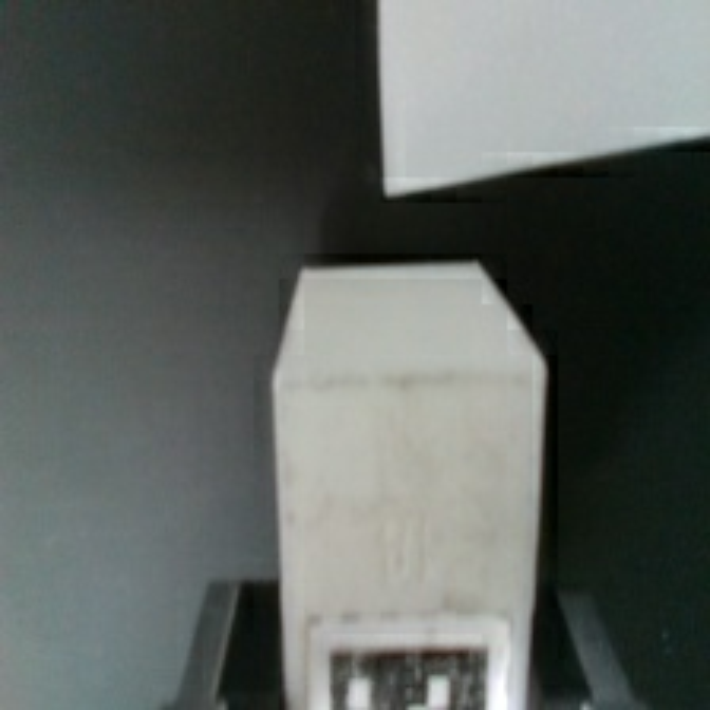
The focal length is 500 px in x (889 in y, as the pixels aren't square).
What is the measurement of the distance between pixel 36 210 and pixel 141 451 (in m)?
0.030

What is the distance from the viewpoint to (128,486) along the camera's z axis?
10.0cm

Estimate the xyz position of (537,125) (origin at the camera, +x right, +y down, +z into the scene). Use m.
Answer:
(0.031, -0.022, 0.087)

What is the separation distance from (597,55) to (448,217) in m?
0.029

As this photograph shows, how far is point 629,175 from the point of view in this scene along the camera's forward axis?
0.290ft

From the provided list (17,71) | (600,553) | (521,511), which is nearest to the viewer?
(521,511)

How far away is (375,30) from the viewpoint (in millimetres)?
83

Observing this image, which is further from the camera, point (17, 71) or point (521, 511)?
point (17, 71)

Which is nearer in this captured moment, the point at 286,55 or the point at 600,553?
the point at 286,55

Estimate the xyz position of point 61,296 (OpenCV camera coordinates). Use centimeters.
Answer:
(-5.4, -0.5, 9.1)

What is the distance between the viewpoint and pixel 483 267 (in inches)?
3.60

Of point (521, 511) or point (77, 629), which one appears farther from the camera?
point (77, 629)

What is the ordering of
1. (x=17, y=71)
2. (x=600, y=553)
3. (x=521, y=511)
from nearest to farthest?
(x=521, y=511) < (x=17, y=71) < (x=600, y=553)

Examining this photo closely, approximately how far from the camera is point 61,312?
0.092m

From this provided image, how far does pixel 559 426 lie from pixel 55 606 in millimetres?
106

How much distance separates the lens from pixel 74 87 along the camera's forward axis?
84 millimetres

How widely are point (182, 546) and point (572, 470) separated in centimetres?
8.0

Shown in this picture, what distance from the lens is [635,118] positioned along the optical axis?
87mm

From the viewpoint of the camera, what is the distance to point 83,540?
10.2cm

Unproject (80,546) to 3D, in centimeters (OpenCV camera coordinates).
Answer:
(-5.7, 2.3, 10.3)

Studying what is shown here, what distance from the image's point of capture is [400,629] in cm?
6.1

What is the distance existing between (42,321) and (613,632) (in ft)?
0.395
